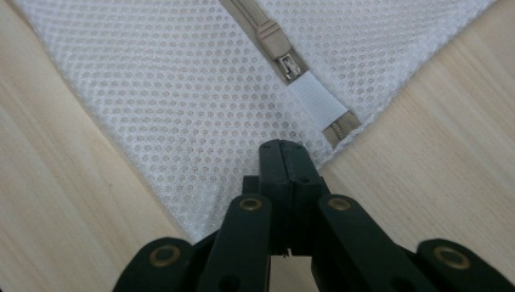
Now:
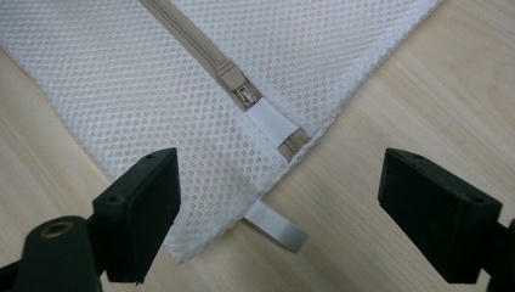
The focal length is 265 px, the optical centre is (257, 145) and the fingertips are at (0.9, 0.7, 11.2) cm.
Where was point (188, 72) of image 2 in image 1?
[223, 31]
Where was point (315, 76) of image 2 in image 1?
[371, 51]
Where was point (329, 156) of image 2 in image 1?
[378, 145]
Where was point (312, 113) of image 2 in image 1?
[366, 95]
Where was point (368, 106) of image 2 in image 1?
[425, 93]
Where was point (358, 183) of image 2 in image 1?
[408, 178]
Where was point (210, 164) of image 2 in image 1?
[242, 143]
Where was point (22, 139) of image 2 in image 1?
[13, 92]
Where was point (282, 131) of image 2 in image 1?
[328, 112]
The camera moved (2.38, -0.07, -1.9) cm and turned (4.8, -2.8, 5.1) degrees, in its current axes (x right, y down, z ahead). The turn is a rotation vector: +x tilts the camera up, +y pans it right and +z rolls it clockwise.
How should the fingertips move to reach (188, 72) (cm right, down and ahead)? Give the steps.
In image 1: (223, 31)
Lens distortion: small
With the camera's turn undone = (223, 31) rotated by (-4.8, 2.8, -5.1) degrees = (228, 60)
Shift in x = 228 - 188 = 40 px
Pixels from centre = 228 - 257 = -29 px
Depth = (focal length * move right - pixels from centre * move ahead) / shift = (265 * 2.38 - (-29) * (-1.9)) / 40 = (630.7 - 55.1) / 40 = 575.6 / 40 = 14.4 cm
Right of the camera = (x - centre x) * depth / focal length = (188 - 257) * 14.4 / 265 = -3.7 cm
Down from the camera = (y - centre y) * depth / focal length = (72 - 145) * 14.4 / 265 = -4.0 cm
From the fingertips = (right, down, depth) - fingertips = (-3.7, -4.0, 14.4) - (0.9, 0.7, 11.2) = (-4.6, -4.7, 3.2) cm
If I closed now, would that point be between the fingertips? no
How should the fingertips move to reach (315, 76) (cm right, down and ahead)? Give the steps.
In image 1: (371, 51)
Lens distortion: small
With the camera's turn undone = (371, 51) rotated by (-4.8, 2.8, -5.1) degrees = (375, 63)
Shift in x = 375 - 315 = 60 px
Pixels from centre = 375 - 257 = 118 px
Depth = (focal length * move right - pixels from centre * move ahead) / shift = (265 * 2.38 - 118 * (-1.9)) / 60 = (630.7 - (-224.2)) / 60 = 854.9 / 60 = 14.2 cm
Right of the camera = (x - centre x) * depth / focal length = (315 - 257) * 14.2 / 265 = 3.1 cm
Down from the camera = (y - centre y) * depth / focal length = (76 - 145) * 14.2 / 265 = -3.7 cm
From the fingertips = (right, down, depth) - fingertips = (3.1, -3.7, 14.2) - (0.9, 0.7, 11.2) = (2.2, -4.4, 3.0) cm
If I closed now, would that point be between the fingertips? no
